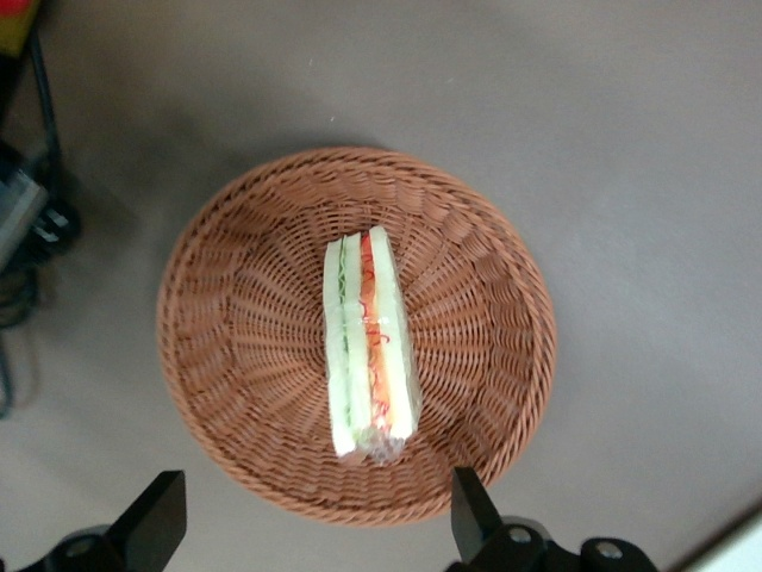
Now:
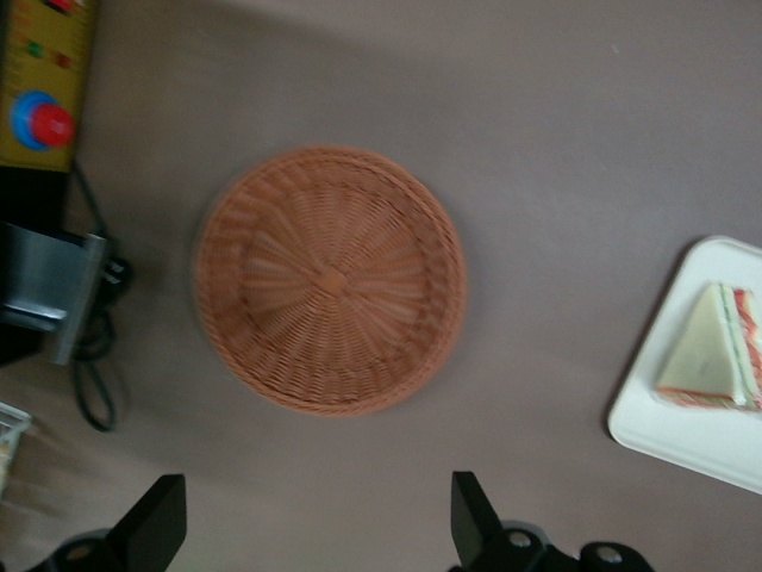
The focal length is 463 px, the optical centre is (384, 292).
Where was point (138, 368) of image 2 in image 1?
[60, 352]
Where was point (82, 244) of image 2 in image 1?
[6, 178]
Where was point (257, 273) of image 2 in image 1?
[254, 290]
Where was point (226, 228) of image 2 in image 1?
[228, 222]
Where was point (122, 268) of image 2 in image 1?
[66, 222]
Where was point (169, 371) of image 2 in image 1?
[101, 369]
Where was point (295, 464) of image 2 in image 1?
[231, 528]
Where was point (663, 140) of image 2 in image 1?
out of view
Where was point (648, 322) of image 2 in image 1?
[743, 518]
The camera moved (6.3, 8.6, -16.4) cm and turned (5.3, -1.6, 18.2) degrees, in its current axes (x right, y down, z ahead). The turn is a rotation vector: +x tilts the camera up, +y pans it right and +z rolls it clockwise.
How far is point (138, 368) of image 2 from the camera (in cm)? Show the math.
Same point in image 1: (60, 352)
Lens distortion: small
Corrected for the turn = (60, 352) rotated by (-5.3, 1.6, -18.2) degrees = (112, 492)
Parallax in y = 492 - 368 = 124 px
Pixels from centre = 492 - 292 = 200 px
Depth = (focal length * move down - pixels from centre * move ahead) / parallax = (463 * 8.6 - 200 * (-16.4)) / 124 = (3981.8 - (-3280)) / 124 = 7261.8 / 124 = 58.6 cm
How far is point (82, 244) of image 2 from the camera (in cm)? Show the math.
Same point in image 1: (6, 178)
Lens distortion: small
Corrected for the turn = (6, 178) rotated by (-5.3, 1.6, -18.2) degrees = (20, 341)
Parallax in y = 341 - 244 = 97 px
Pixels from centre = 341 - 292 = 49 px
Depth = (focal length * move down - pixels from centre * move ahead) / parallax = (463 * 8.6 - 49 * (-16.4)) / 97 = (3981.8 - (-803.6)) / 97 = 4785.4 / 97 = 49.3 cm
